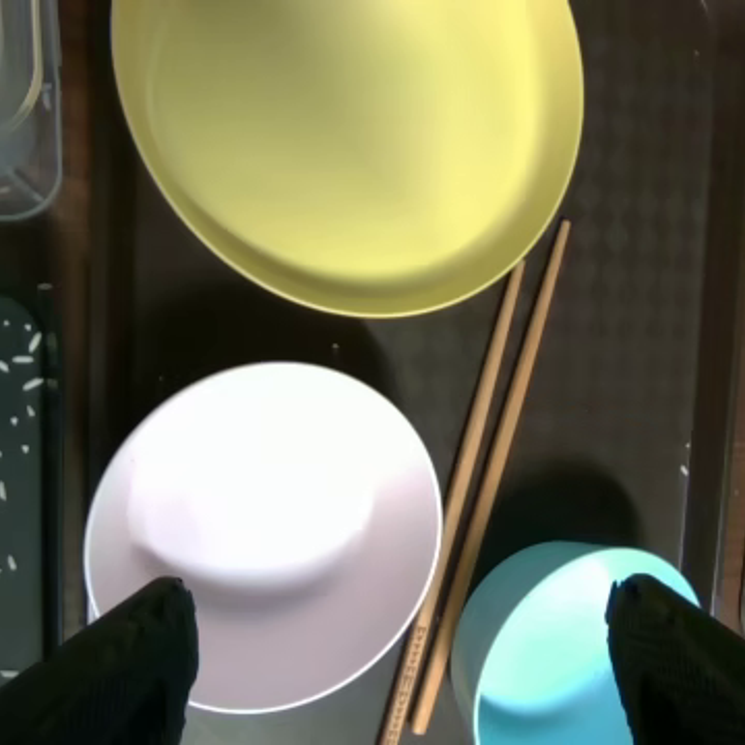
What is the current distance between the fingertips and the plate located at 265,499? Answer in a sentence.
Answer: The Euclidean distance from the gripper fingertips to the plate located at 265,499 is 6.9 in.
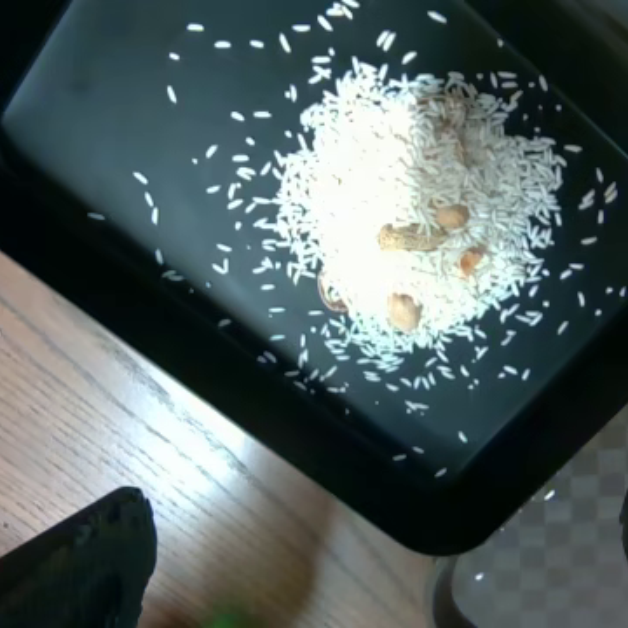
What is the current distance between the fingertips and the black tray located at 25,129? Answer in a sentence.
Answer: The Euclidean distance from the gripper fingertips to the black tray is 8.9 in.
